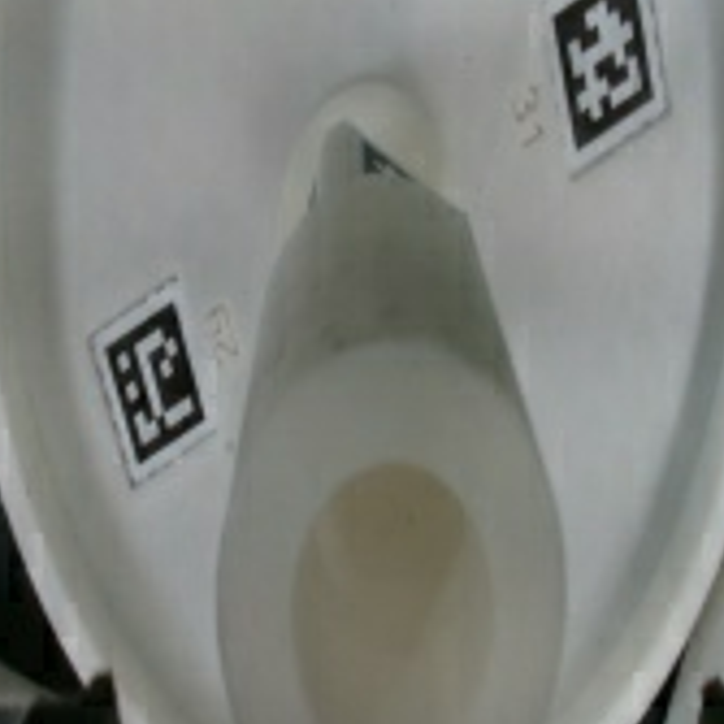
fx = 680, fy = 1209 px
Query: Find the distance between the disc at (132, 84) and the camera.
A) 0.249 meters B) 0.117 meters C) 0.171 meters
Result: C)
Query: camera to point (214, 357) distance pls
A) 0.125 meters B) 0.180 meters C) 0.258 meters
Result: B)
Query: In this image, is point (639, 574) over 0.1 meters away from the camera?
A) Yes B) No
Result: A)
Query: Compute the depth of point (656, 288) in camera coordinates.
A) 0.108 meters B) 0.178 meters
Result: B)
Query: Give the depth of point (132, 166) relative to the camera.
A) 0.173 meters B) 0.278 meters
Result: A)
Query: What's the length of the vector from point (557, 54) to the disc at (132, 84)?
A) 0.054 meters B) 0.028 meters C) 0.105 meters
Result: C)
Query: How far would I have to move to get from point (470, 127) to point (132, 166) in a straight line?
A) 0.167 meters B) 0.119 meters C) 0.061 meters D) 0.085 meters
Result: D)
